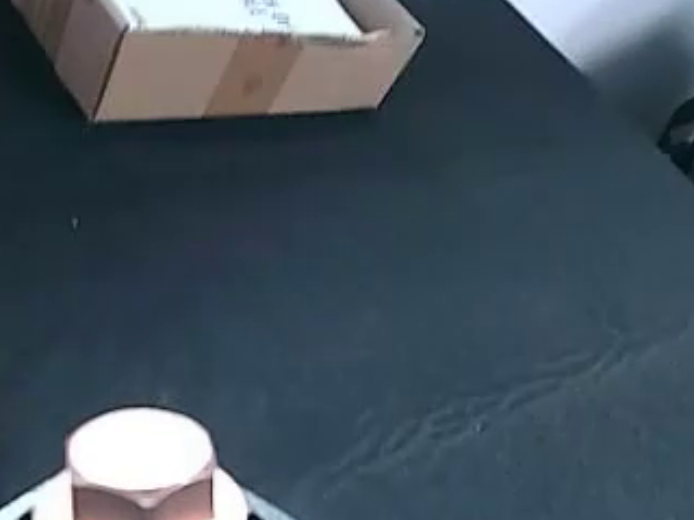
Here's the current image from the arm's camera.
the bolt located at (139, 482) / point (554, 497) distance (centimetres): 32.3
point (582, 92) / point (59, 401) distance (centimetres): 48.6
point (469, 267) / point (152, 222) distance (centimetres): 16.5
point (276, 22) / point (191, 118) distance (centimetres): 7.0
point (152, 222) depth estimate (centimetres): 40.5
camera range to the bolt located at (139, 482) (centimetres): 10.2
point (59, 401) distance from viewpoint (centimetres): 32.1
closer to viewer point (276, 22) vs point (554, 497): point (554, 497)
